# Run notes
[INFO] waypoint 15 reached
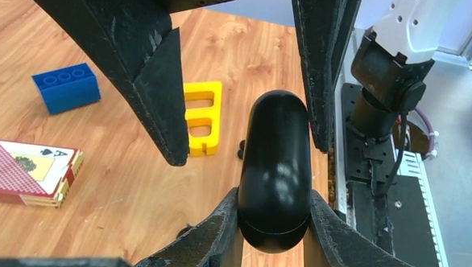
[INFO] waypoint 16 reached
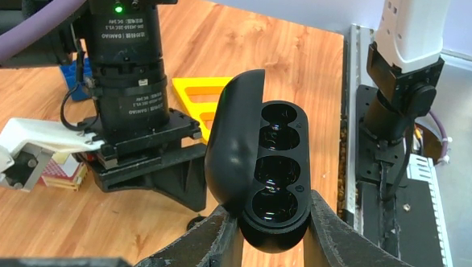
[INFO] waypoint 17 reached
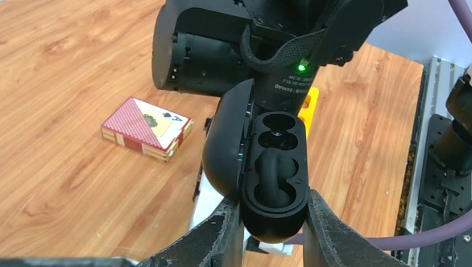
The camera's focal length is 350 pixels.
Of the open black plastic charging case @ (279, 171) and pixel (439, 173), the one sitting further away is pixel (439, 173).
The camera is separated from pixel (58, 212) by 382 mm.
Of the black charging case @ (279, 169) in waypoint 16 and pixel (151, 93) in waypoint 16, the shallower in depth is the black charging case @ (279, 169) in waypoint 16.
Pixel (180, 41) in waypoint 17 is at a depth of 212 mm.
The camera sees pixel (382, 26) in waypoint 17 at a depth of 721 mm.
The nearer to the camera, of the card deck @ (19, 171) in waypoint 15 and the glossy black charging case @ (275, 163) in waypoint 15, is the glossy black charging case.
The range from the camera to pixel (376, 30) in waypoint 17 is 731 mm.
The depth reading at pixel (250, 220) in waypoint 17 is 116 mm.
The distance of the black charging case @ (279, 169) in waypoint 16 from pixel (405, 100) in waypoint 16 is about 339 mm.
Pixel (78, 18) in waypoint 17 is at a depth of 633 mm.
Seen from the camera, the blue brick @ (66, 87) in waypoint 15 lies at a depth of 453 mm.
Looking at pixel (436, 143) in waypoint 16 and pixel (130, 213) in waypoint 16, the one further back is pixel (436, 143) in waypoint 16.
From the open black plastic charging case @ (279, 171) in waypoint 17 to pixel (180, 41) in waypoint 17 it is 121 mm.
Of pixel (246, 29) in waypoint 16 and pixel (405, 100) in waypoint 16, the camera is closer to pixel (405, 100) in waypoint 16.
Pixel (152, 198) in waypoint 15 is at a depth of 396 mm.
